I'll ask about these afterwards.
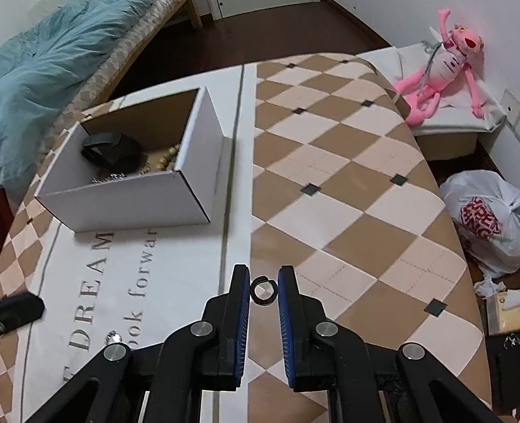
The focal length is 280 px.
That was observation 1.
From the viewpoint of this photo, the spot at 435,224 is 8.1 inches away.
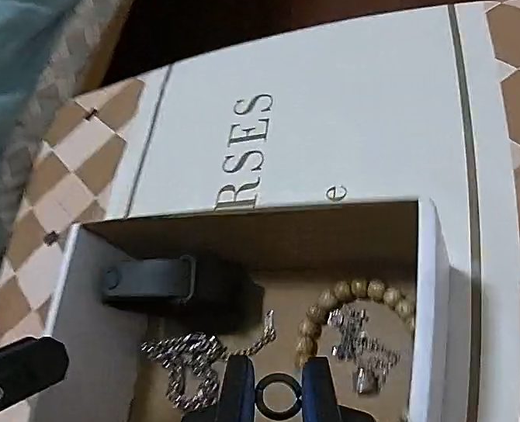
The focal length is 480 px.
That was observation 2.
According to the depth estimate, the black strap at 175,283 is 8.9 inches from the camera.
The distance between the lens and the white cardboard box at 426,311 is 5.7 inches.
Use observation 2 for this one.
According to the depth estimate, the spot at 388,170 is 10.1 inches from the camera.
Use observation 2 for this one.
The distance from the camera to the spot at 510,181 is 8.7 inches.
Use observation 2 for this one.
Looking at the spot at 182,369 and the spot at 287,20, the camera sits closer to the spot at 182,369.
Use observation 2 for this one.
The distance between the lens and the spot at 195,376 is 9.8 inches.
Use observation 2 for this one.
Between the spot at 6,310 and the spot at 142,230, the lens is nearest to the spot at 142,230.
